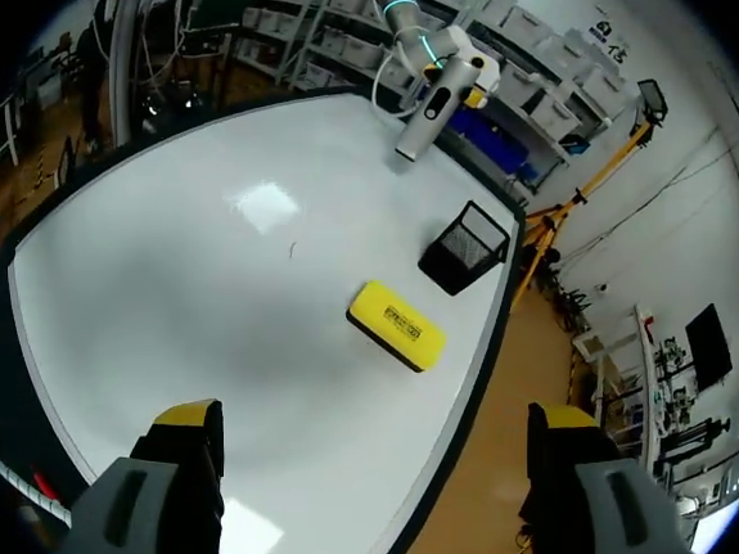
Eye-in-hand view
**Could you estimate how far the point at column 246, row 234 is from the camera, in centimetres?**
It's roughly 29.0cm from the lens.

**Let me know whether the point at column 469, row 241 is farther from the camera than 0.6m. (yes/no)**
No.

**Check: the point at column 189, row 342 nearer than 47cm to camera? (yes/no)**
Yes.

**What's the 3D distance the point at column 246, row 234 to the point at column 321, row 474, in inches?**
Approximately 10.5in.

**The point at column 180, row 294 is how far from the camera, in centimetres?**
Maybe 22.3cm.

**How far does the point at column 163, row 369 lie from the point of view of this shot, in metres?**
Estimated at 0.181m.

